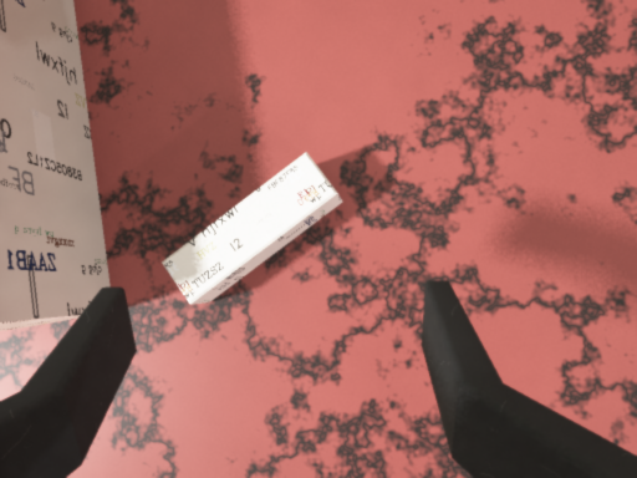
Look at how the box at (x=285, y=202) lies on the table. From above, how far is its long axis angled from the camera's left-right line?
36°

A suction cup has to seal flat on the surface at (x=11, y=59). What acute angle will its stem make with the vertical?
90°

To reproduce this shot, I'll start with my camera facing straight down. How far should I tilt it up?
9°

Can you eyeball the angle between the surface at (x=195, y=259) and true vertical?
90°

